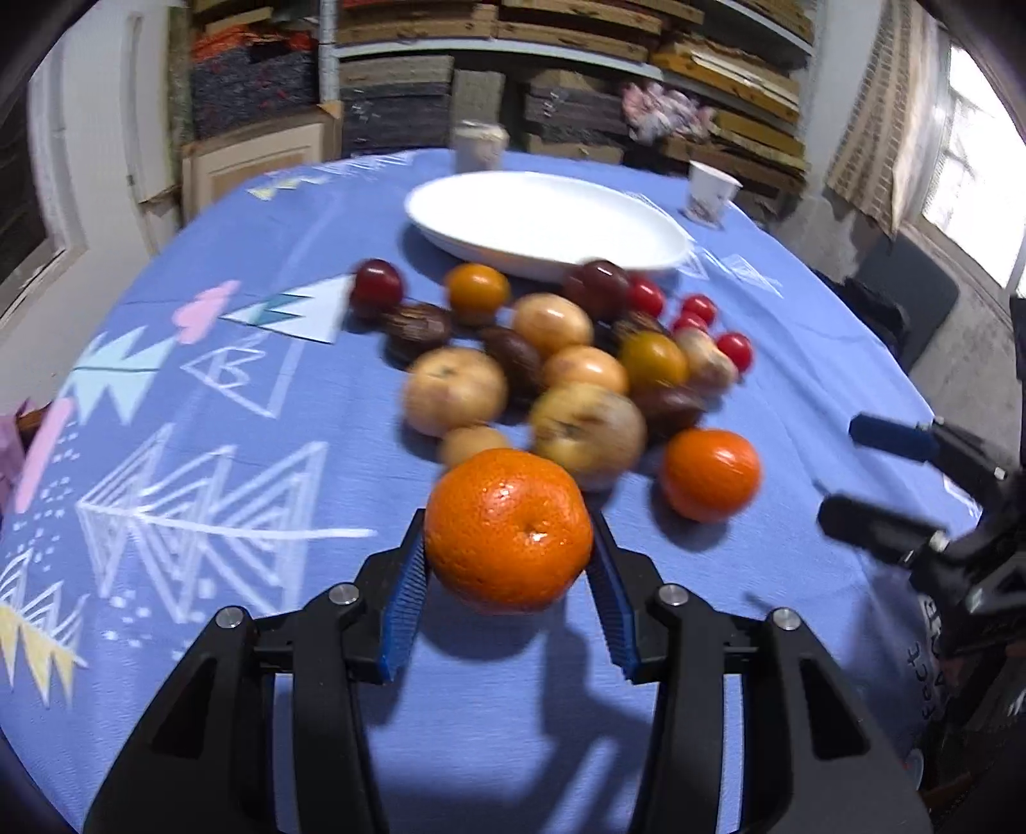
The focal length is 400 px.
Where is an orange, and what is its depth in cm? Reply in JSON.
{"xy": [508, 530], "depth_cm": 9.1}
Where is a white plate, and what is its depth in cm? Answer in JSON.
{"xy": [544, 225], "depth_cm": 35.2}
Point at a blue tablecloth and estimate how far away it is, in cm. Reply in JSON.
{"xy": [211, 450], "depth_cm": 16.3}
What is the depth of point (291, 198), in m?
0.407
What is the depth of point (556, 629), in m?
0.130
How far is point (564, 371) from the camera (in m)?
0.185
